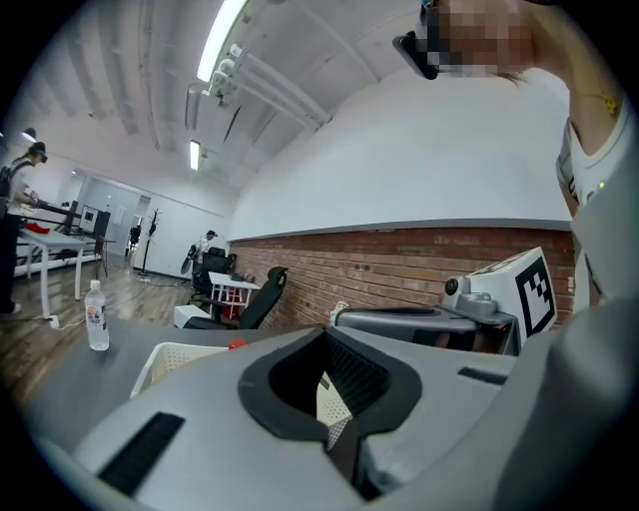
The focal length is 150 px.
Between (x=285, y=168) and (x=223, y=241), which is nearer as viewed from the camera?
(x=285, y=168)

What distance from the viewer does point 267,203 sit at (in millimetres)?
2097

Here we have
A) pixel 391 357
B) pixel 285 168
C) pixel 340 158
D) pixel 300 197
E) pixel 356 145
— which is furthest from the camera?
pixel 285 168

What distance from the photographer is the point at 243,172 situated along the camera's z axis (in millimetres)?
3352

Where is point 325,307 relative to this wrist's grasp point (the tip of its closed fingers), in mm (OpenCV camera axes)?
(33, 335, 944)

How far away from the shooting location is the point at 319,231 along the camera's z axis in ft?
3.796

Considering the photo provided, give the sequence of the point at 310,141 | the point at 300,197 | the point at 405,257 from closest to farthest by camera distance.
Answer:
the point at 405,257 < the point at 300,197 < the point at 310,141

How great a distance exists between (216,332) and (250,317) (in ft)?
1.892

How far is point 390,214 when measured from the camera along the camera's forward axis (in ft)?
2.362

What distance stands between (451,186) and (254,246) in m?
2.612

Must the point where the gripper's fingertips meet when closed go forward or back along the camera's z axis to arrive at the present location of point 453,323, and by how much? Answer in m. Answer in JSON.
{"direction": "back", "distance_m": 0.030}

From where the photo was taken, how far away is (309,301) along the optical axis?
3.923ft

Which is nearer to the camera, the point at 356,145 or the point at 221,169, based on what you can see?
the point at 356,145

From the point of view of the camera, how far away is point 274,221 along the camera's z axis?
1.724 m

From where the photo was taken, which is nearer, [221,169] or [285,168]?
[285,168]

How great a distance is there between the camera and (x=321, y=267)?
117.8cm

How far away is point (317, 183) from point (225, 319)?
8.290 ft

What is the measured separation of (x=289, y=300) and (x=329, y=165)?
1.293 meters

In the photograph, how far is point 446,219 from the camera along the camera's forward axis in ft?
1.711

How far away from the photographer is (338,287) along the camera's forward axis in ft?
3.337

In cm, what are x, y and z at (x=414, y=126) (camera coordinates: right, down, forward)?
(58.7, -79.8, 67.6)

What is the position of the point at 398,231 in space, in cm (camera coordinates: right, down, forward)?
(44.8, -13.3, 80.0)

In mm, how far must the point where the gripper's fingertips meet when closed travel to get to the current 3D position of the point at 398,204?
769

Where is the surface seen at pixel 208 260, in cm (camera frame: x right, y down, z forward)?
(-224.4, 13.5, 261.8)

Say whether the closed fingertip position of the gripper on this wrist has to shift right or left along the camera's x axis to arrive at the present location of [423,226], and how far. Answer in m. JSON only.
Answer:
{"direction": "right", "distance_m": 0.495}

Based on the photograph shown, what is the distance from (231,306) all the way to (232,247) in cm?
215.4

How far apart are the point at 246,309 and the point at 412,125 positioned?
1.972 metres
